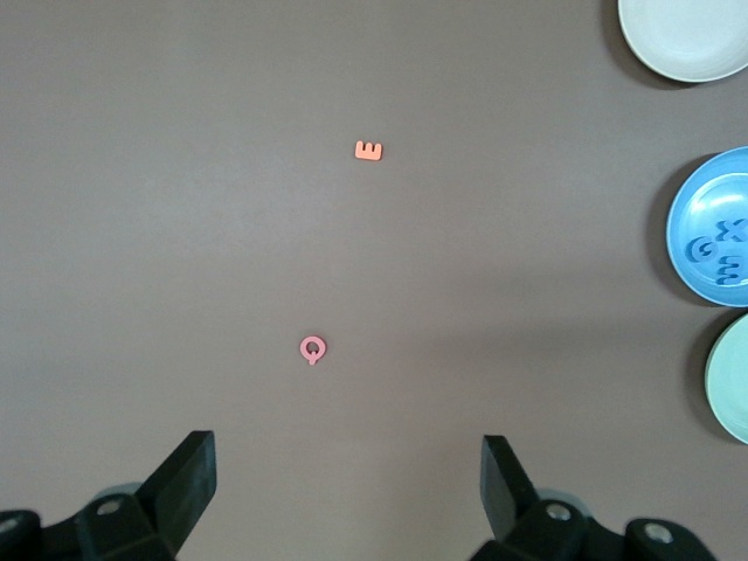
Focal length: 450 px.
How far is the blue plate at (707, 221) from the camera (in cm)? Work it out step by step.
Physical size ≈ 16.9 cm
Edge pixels: (707, 163), (707, 298)
Size in the image = 298 - 163 = 135 px
Depth = focal length × physical size / size in the image = 450 × 16.9 / 135 = 56.3 cm
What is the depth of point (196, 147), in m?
0.58
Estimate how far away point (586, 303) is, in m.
0.59
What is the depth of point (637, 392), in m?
0.61
